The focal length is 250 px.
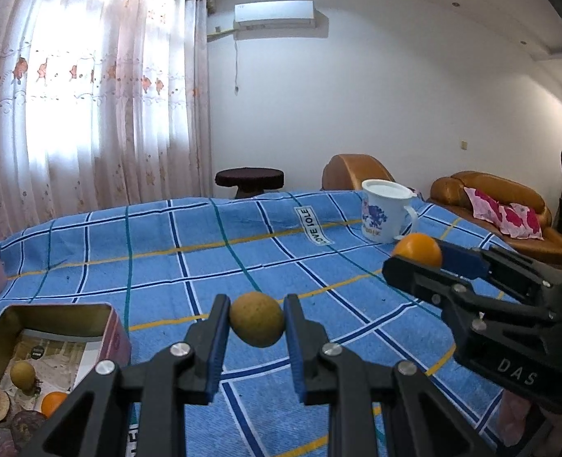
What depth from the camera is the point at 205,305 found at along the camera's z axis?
0.253 metres

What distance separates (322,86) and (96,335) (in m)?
2.600

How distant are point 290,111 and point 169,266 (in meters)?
2.354

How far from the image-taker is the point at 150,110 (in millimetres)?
1434

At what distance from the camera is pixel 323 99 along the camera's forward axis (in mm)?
2245

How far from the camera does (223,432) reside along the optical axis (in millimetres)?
124

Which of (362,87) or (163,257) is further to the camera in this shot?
(362,87)

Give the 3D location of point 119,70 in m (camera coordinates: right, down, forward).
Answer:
(-0.875, -0.913, 0.987)

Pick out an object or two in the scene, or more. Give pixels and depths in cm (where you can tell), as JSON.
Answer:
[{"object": "small brown fruit", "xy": [23, 375]}, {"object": "open metal tin", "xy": [59, 311], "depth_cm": 15.5}, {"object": "small brown-yellow round fruit", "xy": [258, 319], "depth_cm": 10.1}]

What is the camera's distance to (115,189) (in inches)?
45.99

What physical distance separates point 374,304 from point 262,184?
189.5cm

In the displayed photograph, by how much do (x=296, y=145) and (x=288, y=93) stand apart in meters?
0.545

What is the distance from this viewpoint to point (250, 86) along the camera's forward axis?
2.255 meters

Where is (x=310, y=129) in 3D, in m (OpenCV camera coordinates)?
(0.313, -0.989, 2.364)

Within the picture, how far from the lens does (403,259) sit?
0.422 feet

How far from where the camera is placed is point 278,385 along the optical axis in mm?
168

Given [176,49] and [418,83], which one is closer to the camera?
[176,49]
